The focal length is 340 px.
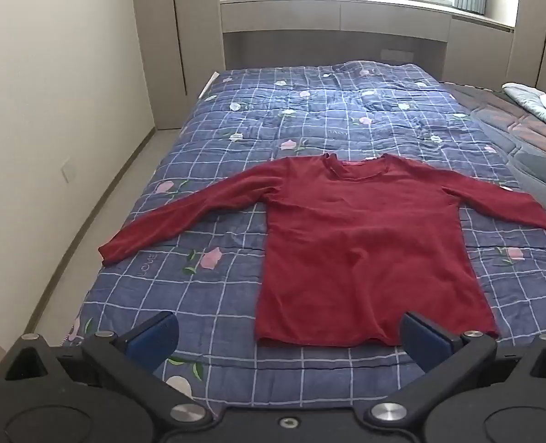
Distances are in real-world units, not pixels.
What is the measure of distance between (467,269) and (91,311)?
699mm

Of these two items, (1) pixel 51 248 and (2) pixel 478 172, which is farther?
(1) pixel 51 248

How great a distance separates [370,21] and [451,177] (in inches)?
57.93

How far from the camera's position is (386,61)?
235.2cm

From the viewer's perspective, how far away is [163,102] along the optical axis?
7.248ft

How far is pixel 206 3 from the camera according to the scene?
1.747m

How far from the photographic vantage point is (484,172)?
81.4 cm

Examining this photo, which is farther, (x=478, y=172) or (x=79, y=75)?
(x=79, y=75)

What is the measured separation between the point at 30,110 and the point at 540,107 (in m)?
2.302

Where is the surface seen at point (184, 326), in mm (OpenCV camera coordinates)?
(-144, 168, 522)

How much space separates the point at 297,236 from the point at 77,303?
1108mm

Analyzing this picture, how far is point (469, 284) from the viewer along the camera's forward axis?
529 millimetres

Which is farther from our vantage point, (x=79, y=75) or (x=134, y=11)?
(x=134, y=11)

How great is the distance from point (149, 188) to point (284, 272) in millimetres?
452

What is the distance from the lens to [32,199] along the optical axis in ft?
3.864

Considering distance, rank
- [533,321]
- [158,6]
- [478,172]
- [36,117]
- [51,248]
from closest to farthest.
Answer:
[533,321] < [478,172] < [36,117] < [51,248] < [158,6]

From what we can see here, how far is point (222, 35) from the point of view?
1.886 metres

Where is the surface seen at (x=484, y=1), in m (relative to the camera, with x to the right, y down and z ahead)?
(1.542, -1.673, 1.808)

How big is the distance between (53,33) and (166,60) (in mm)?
945

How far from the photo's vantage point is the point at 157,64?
2027 millimetres

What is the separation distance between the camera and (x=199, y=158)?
92.8 cm

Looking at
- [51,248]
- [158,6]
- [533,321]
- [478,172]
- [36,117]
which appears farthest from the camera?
[158,6]

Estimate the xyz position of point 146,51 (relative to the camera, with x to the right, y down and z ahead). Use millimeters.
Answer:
(-841, -1120, 1963)
